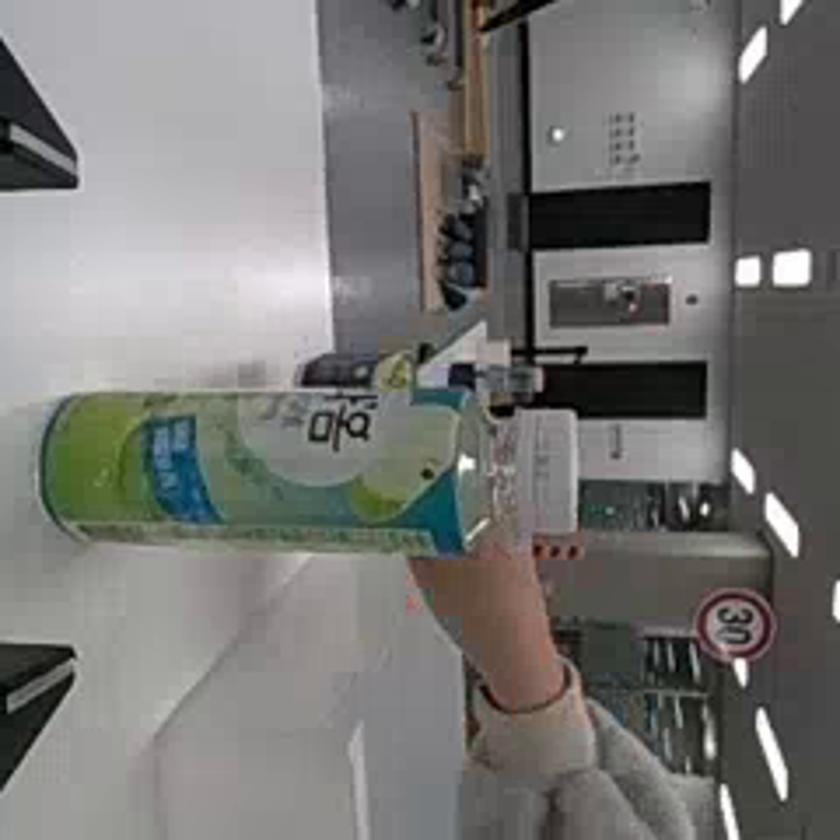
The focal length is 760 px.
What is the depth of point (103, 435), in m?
0.270
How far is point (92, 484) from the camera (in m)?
0.269
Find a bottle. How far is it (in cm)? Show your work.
Position in the image: (257, 470)
Edge pixels: (308, 393), (308, 551)
Span in the image = 551 - 393 = 158 px
Actual span ~ 5.5 cm
Depth = focal length * actual span / span in the image = 760 * 5.5 / 158 = 26.5 cm
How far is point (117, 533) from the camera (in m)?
0.284
